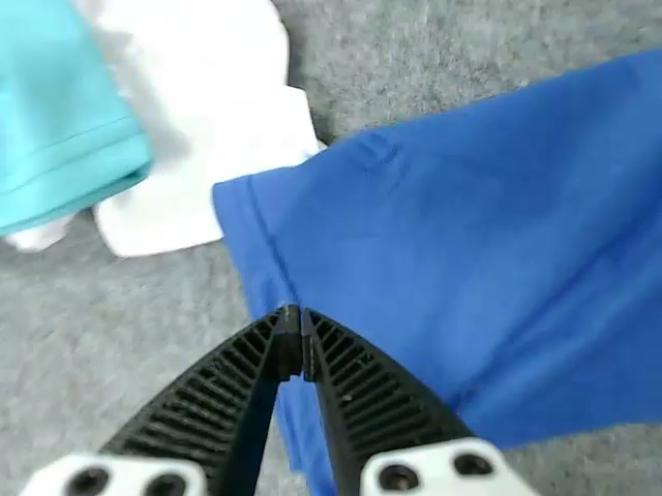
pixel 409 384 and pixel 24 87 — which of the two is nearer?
pixel 409 384

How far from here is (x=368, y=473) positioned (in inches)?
2.82

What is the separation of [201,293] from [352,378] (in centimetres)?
13.3

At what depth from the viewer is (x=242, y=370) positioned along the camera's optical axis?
0.340ft

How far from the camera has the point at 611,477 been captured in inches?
8.02

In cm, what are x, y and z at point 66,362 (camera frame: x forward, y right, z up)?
(22.6, -12.0, -5.8)

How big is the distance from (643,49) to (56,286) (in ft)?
0.893

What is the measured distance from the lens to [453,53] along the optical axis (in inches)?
7.57

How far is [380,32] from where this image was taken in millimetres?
195

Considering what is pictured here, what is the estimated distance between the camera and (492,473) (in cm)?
7.3

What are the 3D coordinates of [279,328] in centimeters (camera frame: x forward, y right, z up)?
(11.8, -1.0, -2.2)

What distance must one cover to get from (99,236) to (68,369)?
67mm

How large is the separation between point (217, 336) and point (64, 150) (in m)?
0.102

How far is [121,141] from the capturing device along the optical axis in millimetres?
163

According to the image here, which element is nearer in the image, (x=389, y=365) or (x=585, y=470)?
(x=389, y=365)

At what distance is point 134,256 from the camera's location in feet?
0.709

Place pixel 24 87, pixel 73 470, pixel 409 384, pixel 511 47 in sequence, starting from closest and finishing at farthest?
1. pixel 73 470
2. pixel 409 384
3. pixel 24 87
4. pixel 511 47
